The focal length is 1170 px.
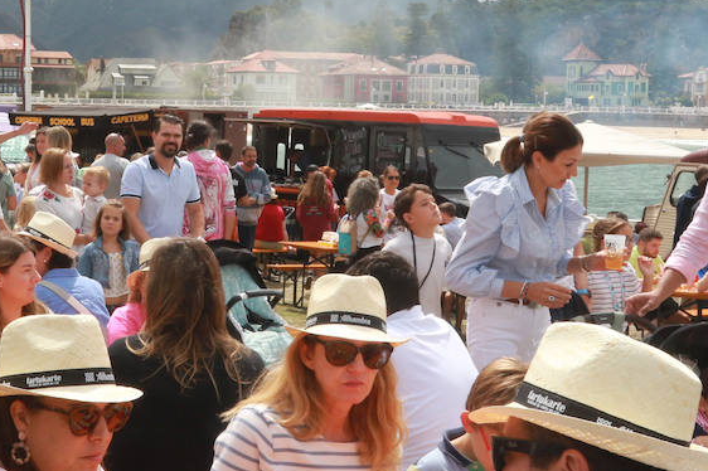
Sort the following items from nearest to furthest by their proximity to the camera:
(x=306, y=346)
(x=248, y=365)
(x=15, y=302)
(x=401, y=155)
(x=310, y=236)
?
(x=306, y=346) → (x=248, y=365) → (x=15, y=302) → (x=310, y=236) → (x=401, y=155)

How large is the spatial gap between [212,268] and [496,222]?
181 cm

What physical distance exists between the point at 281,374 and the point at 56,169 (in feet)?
16.7

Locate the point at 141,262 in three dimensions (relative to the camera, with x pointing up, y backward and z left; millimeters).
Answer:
(-105, -4390, 802)

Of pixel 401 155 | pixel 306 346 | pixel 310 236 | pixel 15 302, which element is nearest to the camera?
pixel 306 346

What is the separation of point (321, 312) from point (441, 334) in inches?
40.1

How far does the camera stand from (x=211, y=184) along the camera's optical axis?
9.81 m

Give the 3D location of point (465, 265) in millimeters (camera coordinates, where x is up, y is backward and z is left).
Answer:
(-129, -5427, -487)

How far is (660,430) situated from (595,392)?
0.10 m

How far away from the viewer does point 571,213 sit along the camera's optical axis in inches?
217

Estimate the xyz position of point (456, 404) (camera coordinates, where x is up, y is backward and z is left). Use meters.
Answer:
(-0.57, -4.15, -0.34)

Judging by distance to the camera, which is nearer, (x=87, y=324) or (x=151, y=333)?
(x=87, y=324)

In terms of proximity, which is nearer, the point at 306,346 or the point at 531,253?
the point at 306,346

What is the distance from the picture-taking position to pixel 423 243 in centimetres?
778

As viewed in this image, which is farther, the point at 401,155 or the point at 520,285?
the point at 401,155

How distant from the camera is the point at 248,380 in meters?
3.94

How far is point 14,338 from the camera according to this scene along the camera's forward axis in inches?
96.2

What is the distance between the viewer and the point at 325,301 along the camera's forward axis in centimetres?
340

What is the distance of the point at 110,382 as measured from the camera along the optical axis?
256cm

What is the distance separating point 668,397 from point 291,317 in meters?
10.5

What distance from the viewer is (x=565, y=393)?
183cm

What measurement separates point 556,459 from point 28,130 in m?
18.5

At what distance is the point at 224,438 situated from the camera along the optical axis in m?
3.27
